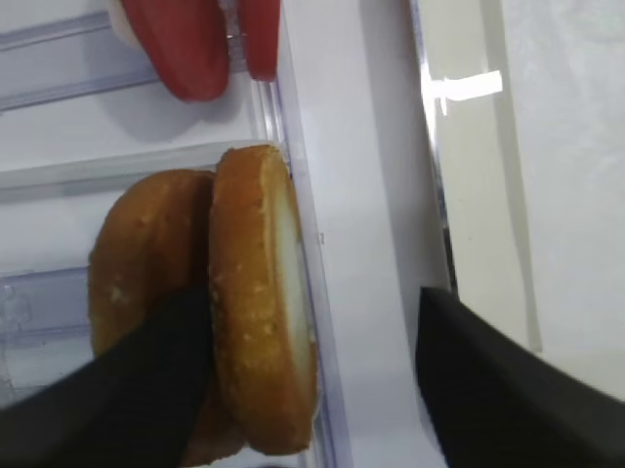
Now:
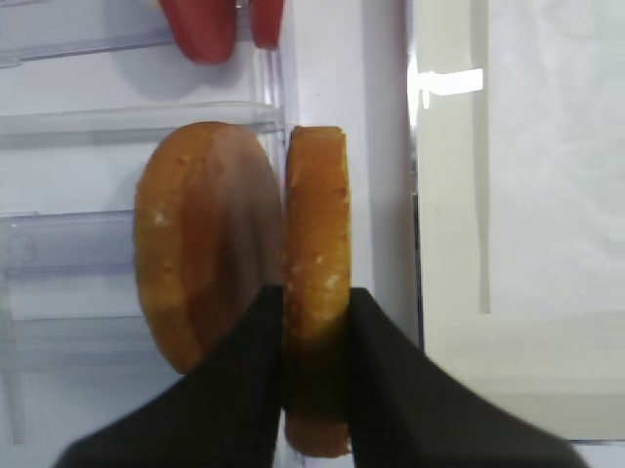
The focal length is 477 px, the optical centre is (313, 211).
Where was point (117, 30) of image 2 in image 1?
[104, 71]
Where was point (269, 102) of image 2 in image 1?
[270, 136]
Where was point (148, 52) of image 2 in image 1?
[138, 91]
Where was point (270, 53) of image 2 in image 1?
[268, 84]
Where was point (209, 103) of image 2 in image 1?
[206, 142]
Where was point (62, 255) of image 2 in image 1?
[58, 316]
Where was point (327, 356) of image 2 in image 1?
moved
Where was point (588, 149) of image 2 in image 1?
out of view
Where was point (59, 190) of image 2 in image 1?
[52, 246]
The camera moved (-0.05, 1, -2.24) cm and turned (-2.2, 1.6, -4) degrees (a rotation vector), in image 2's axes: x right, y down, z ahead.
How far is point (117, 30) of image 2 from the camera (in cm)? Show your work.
Match in image 1: (104, 71)
Lens distortion: small
With the camera's turn undone = (104, 71) rotated by (2.2, -1.6, 4) degrees = (96, 34)
Parallax in x = 96 - 117 = -21 px
Pixels from centre = 96 - 313 = -217 px
Depth = (focal length * move right - pixels from centre * move ahead) / parallax = (477 * (-0.05) - (-217) * (-2.24)) / (-21) = (-23.85 - 486.08) / (-21) = -509.93 / (-21) = 24.3 cm
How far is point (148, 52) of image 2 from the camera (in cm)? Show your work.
Match in image 1: (138, 91)
Lens distortion: small
With the camera's turn undone = (138, 91) rotated by (2.2, -1.6, 4) degrees = (130, 57)
Parallax in x = 130 - 148 = -18 px
Pixels from centre = 130 - 313 = -183 px
Depth = (focal length * move right - pixels from centre * move ahead) / parallax = (477 * (-0.05) - (-183) * (-2.24)) / (-18) = (-23.85 - 409.92) / (-18) = -433.77 / (-18) = 24.1 cm
